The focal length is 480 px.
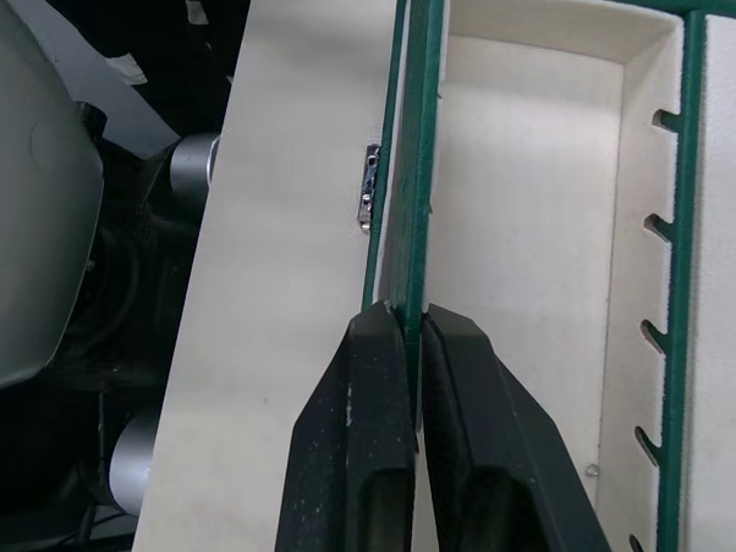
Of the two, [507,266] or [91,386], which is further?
[91,386]

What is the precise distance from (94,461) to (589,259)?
1.200 ft

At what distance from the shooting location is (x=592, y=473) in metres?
0.134

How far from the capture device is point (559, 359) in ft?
0.471

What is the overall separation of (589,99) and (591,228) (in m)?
0.043

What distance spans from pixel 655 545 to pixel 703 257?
72 millimetres

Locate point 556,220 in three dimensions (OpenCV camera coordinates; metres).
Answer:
(0.060, -0.018, 0.151)

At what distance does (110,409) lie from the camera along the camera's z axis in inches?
13.61

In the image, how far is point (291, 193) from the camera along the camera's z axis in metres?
0.257

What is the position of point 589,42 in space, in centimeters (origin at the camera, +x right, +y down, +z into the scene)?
(6.9, -7.2, 14.5)

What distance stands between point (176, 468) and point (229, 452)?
26mm

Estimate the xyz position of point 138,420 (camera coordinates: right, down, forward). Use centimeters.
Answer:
(-17.0, 10.8, 35.3)

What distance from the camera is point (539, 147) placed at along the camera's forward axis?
0.154 metres

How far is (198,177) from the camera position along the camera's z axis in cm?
39.5

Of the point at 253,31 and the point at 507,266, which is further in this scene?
the point at 253,31

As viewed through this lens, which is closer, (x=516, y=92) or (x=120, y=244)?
(x=516, y=92)

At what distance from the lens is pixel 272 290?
242 millimetres

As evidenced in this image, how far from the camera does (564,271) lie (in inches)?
5.86

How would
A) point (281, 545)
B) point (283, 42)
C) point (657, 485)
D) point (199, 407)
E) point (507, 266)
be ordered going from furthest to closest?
point (283, 42) → point (199, 407) → point (507, 266) → point (657, 485) → point (281, 545)

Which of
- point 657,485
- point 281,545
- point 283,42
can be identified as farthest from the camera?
point 283,42

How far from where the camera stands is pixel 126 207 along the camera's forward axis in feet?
1.155

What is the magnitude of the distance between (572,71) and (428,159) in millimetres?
97

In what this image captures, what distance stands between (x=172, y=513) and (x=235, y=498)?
0.030 m
